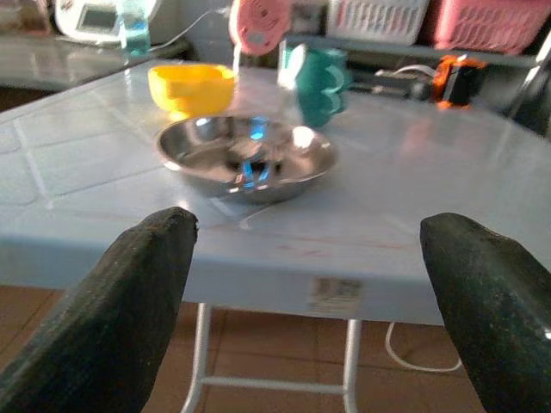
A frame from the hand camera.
Query: Need to know the nearer one: pixel [199, 360] or the bowl at pixel [191, 86].
Result: When pixel [199, 360] and the bowl at pixel [191, 86] are compared by distance to the camera, the closer is the bowl at pixel [191, 86].
Query: Estimate depth: pixel [467, 304]. In inches, please.
Result: The camera is separated from pixel [467, 304] by 3.0 in.
Query: I want to know how far the plate at pixel [245, 155] is from the camera. In inches, please.
Result: The plate at pixel [245, 155] lies at roughly 13.2 in from the camera.
Query: What distance is the mug at pixel [318, 82] from the camera at (inches)?
Result: The distance from the camera to the mug at pixel [318, 82] is 16.4 in.
Query: Under 60 in from the camera, pixel [139, 60]? Return a boolean.
Result: True
Query: What's the camera depth reading for pixel [534, 178] (inches)?
Result: The distance from the camera to pixel [534, 178] is 15.5 in.
